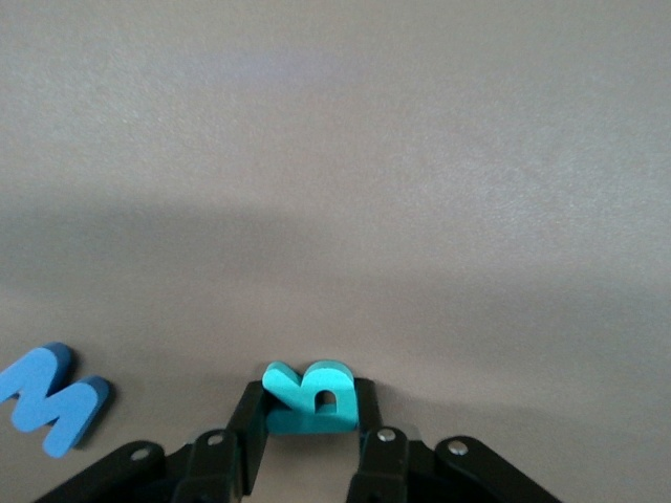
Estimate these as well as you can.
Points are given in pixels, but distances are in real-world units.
the spot at pixel (314, 350) distance from the spot at pixel (569, 237):
4.2 inches.
nearer of the spot at pixel (569, 237) and the spot at pixel (192, 469):
The spot at pixel (192, 469).
the spot at pixel (314, 350) z distance from camera:
6.1 inches.
point-to-point distance the spot at pixel (384, 367)–the spot at pixel (356, 356):
0.4 inches.
distance from the spot at pixel (576, 310) to the spot at pixel (90, 233):
7.3 inches.
